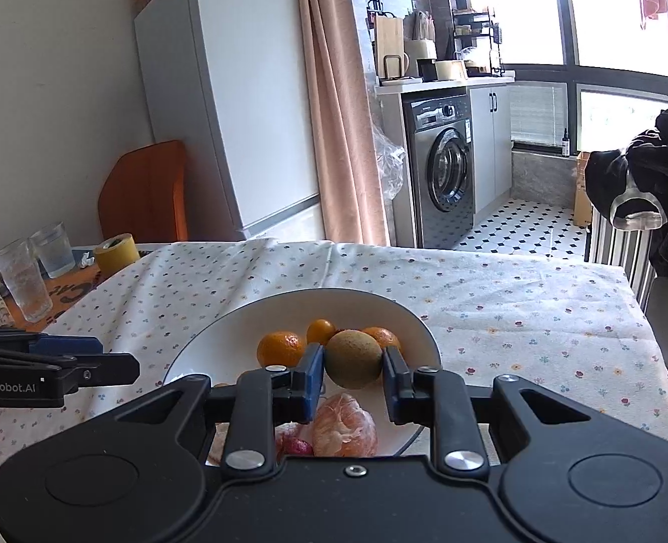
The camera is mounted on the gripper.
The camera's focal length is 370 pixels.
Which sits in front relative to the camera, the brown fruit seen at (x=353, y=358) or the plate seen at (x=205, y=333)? Looks like the brown fruit.
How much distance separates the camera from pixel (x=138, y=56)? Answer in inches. Around 44.4 in.
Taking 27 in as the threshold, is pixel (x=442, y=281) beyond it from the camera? No
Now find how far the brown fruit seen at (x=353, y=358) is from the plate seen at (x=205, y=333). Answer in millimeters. Roughly 222 mm in a straight line.
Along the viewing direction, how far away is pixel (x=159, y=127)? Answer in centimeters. About 120.8 cm from the camera.
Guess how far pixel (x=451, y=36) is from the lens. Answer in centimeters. Pixel (x=451, y=36) sits about 222.6 cm away.
